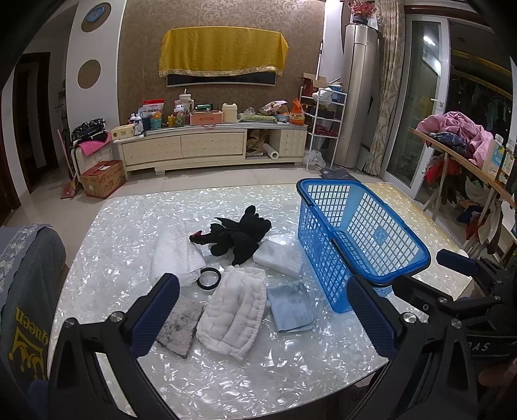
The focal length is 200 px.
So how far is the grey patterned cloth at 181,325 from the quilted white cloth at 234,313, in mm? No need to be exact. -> 91 millimeters
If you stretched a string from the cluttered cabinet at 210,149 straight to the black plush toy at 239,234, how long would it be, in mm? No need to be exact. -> 1422 millimeters
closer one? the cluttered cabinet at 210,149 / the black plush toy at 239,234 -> the black plush toy
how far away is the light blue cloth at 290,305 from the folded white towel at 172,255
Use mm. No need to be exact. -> 233 millimeters
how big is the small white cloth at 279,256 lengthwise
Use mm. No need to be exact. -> 95 millimeters
